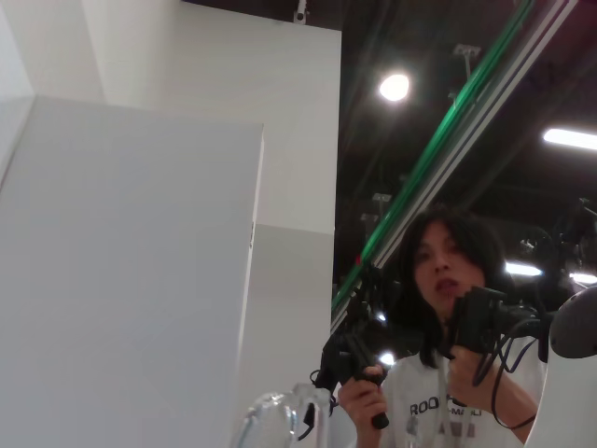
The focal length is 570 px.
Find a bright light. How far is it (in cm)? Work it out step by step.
Pixel: (395, 86)
Edges: (380, 88), (408, 88)
Size in pixels = 408 - 380 = 28 px
Real size ~ 18.1 cm
Depth = focal length * real size / size in pixels = 570 * 18.1 / 28 = 368.5 cm
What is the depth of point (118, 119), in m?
0.966
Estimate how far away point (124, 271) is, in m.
0.832
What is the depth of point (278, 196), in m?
2.161
